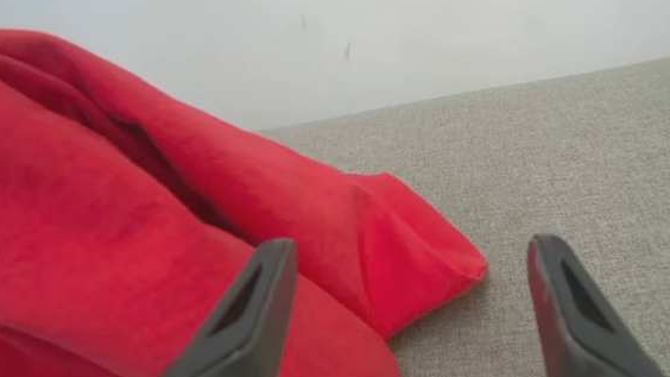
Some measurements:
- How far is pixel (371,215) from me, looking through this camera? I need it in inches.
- 7.9 in
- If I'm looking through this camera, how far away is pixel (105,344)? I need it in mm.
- 137 mm
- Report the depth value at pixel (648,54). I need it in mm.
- 505 mm
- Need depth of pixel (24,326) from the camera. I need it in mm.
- 136 mm
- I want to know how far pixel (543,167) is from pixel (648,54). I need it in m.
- 0.316 m
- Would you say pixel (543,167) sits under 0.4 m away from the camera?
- yep
